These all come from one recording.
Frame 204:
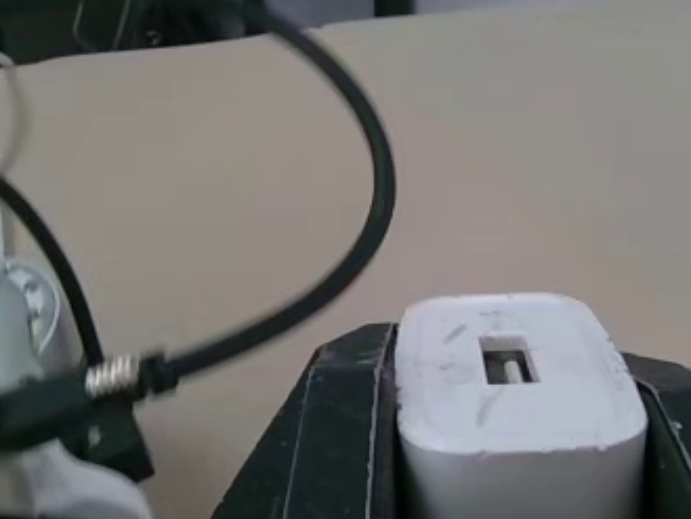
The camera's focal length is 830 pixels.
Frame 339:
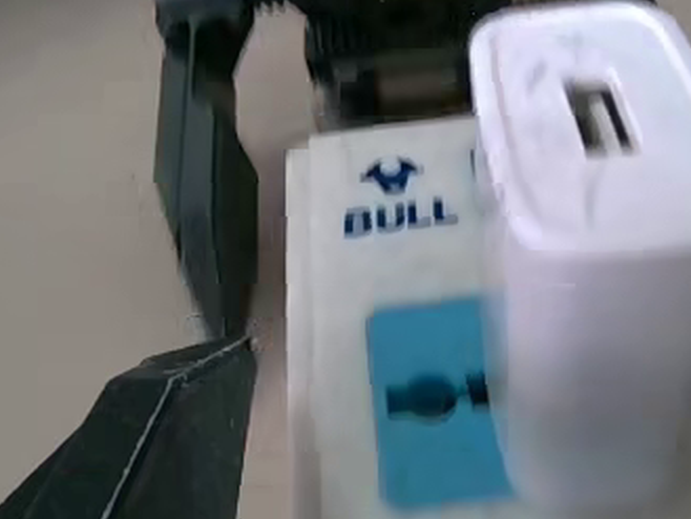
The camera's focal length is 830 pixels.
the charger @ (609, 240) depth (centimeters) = 7.7
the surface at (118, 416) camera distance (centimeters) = 7.2
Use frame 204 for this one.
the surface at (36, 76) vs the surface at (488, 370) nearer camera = surface at (488, 370)
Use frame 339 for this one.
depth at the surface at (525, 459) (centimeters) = 10.1
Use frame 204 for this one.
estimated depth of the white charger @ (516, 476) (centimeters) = 6.8
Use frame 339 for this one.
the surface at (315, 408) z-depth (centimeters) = 12.2
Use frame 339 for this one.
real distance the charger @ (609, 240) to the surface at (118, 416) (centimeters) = 4.7
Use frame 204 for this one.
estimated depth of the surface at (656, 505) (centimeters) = 6.9
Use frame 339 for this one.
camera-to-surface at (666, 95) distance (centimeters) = 9.1
